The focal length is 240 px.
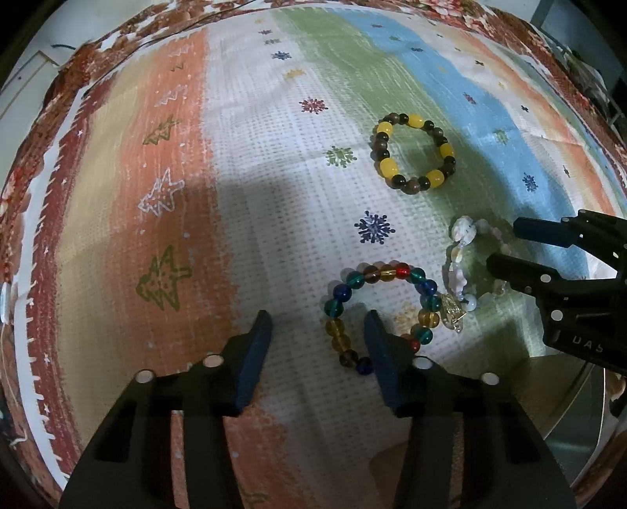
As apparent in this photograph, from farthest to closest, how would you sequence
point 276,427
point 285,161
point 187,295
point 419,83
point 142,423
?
point 419,83, point 285,161, point 187,295, point 276,427, point 142,423

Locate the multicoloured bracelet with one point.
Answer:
[382, 313]

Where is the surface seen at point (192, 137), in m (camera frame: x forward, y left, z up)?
(0.157, 0.100, 0.097)

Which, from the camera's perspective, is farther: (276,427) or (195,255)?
(195,255)

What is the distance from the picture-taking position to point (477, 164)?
0.536 ft

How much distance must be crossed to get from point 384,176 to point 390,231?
4.1cm

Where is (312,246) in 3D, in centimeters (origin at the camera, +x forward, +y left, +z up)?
(13.5, 0.2, 0.7)

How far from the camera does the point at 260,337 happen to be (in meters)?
0.10

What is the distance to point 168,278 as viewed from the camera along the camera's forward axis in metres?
0.12

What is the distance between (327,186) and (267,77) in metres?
0.15

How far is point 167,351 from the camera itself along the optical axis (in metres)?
0.11

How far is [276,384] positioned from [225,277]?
6.4cm

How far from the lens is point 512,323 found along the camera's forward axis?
124 mm

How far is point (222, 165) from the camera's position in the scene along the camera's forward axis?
0.490 ft

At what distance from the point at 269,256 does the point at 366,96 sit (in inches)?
6.74

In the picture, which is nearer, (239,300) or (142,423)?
(142,423)

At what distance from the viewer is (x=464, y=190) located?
0.503 feet

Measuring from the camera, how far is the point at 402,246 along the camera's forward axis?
137 millimetres
